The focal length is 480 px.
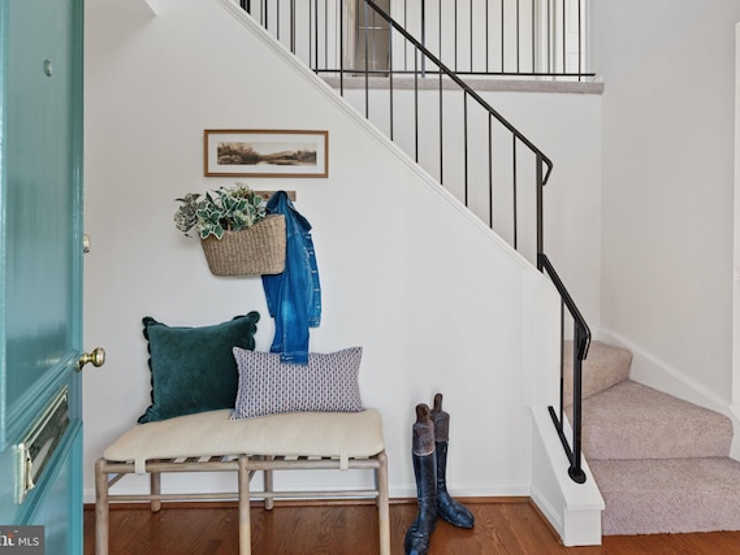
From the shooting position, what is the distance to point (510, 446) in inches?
96.7

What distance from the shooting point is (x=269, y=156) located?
2.46 meters

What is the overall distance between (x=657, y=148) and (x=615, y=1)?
1191mm

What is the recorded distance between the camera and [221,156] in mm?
2444

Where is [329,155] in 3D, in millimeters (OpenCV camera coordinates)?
(-206, -626, 2465)

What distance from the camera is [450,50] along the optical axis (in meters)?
5.60

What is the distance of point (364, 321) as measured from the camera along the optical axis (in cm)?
246

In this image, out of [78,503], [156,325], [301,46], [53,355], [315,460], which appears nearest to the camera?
[53,355]

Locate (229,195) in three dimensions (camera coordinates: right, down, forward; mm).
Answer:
(-636, -371, 2181)

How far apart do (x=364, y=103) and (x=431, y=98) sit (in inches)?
17.5

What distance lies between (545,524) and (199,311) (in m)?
1.94

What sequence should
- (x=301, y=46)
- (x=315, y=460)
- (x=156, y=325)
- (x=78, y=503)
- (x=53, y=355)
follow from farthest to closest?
(x=301, y=46)
(x=156, y=325)
(x=315, y=460)
(x=78, y=503)
(x=53, y=355)

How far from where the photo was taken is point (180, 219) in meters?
2.22

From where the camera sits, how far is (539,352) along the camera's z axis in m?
2.41

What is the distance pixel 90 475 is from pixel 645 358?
3187 millimetres

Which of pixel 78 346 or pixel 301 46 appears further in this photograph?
pixel 301 46

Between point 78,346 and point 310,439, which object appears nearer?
point 78,346

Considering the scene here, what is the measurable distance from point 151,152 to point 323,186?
878 mm

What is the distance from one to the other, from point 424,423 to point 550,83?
251 centimetres

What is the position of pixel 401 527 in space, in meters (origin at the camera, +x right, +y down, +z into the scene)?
(0.14, 1.14, 2.20)

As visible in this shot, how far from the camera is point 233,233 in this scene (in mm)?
2214

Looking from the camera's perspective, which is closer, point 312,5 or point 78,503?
point 78,503

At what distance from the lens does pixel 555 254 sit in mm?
3387
